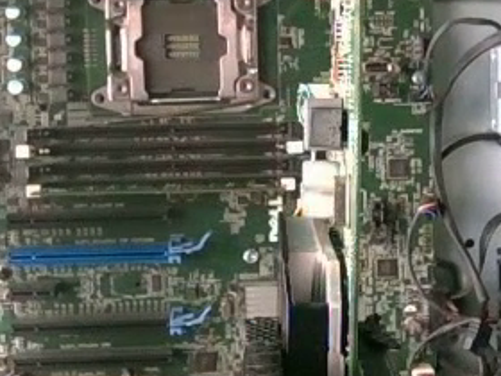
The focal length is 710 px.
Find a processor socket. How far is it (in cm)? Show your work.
Pixel: (181, 38)
Endpoints: (106, 48), (256, 42)
Apparent span = √((256 − 106)² + (48 − 42)²) = 150 px
Actual span ≈ 8.4 cm
Distance from the camera = focal length × actual span / apparent span = 710 × 8.4 / 150 = 39.8 cm
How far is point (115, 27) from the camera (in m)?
0.392
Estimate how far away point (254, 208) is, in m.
0.405
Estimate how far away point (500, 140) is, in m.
0.419
